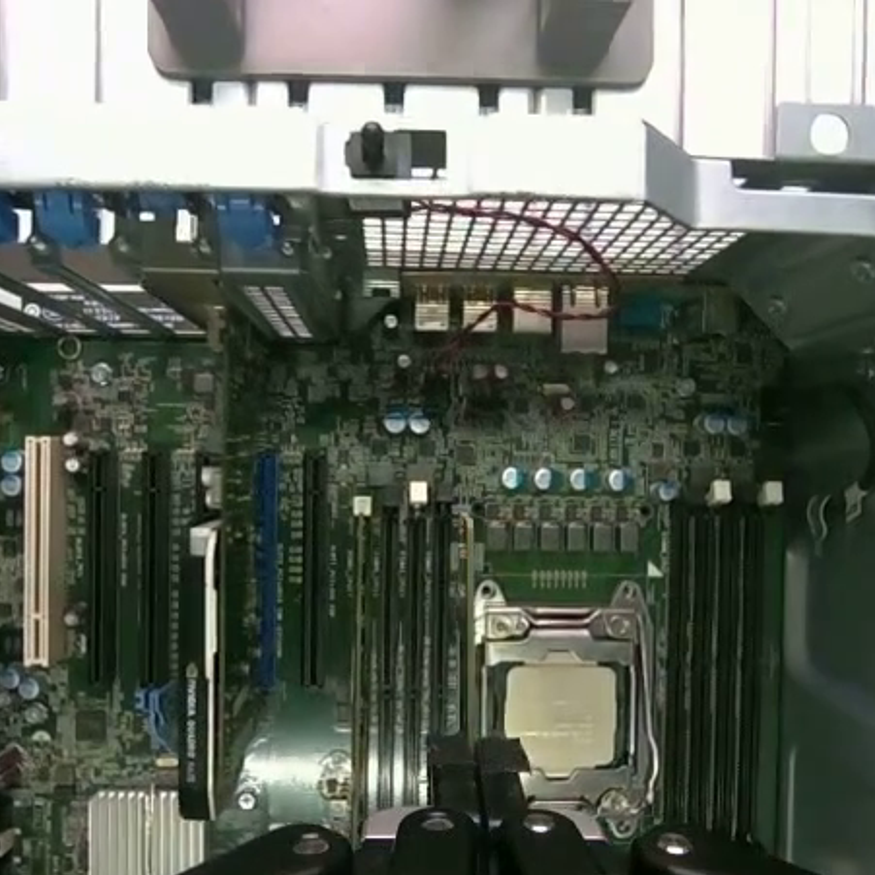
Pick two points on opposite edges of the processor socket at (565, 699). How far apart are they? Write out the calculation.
Physical span ≈ 6.7 cm
Edge pixels: (483, 705), (649, 694)
Span in the image = √((649 - 483)² + (705 - 694)²) = 166 px
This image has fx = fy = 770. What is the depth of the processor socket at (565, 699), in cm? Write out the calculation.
Distance from the camera = focal length × physical span / span in the image = 770 × 6.7 / 166 = 31.1 cm
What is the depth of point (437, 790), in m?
0.140
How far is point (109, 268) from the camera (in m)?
0.201
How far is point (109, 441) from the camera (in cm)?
29.7
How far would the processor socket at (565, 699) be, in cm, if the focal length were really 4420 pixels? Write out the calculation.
Distance from the camera = focal length × physical span / span in the image = 4420 × 6.7 / 166 = 178.4 cm
